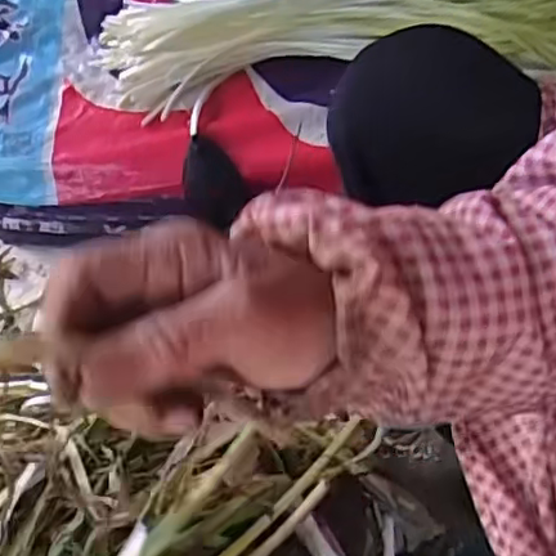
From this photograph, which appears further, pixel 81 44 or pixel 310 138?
pixel 81 44

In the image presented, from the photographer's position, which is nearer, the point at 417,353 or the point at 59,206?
the point at 417,353

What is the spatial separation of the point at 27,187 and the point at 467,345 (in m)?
0.556

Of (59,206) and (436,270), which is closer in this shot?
(436,270)

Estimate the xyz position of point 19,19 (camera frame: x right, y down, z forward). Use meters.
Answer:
(-0.288, -0.288, 0.830)

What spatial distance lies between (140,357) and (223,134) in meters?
0.520

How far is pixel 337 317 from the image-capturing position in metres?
0.267

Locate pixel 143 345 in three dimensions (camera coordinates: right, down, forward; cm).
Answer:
(-4.3, 2.1, 24.2)

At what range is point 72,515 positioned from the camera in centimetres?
40.4

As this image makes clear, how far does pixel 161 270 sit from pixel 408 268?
9.5 centimetres

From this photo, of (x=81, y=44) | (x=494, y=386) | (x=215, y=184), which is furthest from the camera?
(x=81, y=44)

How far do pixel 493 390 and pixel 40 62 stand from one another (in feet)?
2.125

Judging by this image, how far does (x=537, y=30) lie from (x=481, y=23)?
0.061 m

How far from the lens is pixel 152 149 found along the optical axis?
0.731m

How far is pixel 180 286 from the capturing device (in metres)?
0.259

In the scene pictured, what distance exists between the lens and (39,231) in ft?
2.641

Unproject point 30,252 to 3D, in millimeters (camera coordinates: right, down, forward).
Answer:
(-282, -29, 860)

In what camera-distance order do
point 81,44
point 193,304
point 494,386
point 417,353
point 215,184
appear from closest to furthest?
point 193,304 < point 417,353 < point 494,386 < point 215,184 < point 81,44

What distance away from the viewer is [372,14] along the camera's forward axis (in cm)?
76.9

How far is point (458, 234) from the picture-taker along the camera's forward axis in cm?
30.3

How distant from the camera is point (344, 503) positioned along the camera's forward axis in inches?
20.86

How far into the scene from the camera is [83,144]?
0.735 m

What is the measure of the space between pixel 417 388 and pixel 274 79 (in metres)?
0.561
